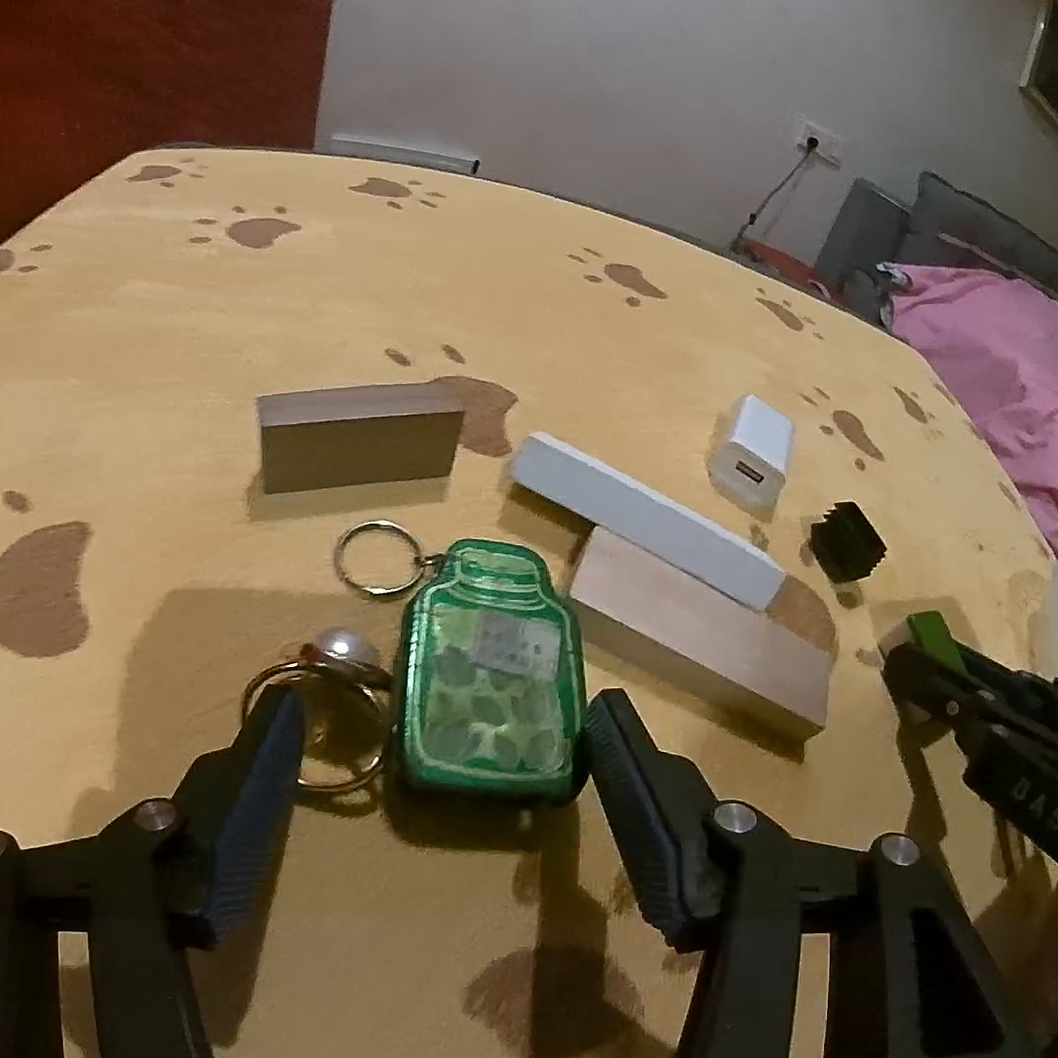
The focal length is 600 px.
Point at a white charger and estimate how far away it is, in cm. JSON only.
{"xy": [751, 459], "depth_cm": 21.0}
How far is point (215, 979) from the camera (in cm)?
9.2
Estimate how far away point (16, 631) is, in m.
0.127
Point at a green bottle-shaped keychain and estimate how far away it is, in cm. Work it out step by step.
Pixel: (490, 680)
Edges: (398, 665), (583, 672)
Span in the image = √((583 - 398)² + (672 - 665)²) = 185 px
Physical span ≈ 4.2 cm
Depth = focal length · physical span / span in the image = 600 · 4.2 / 185 = 13.6 cm
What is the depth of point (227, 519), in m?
0.164
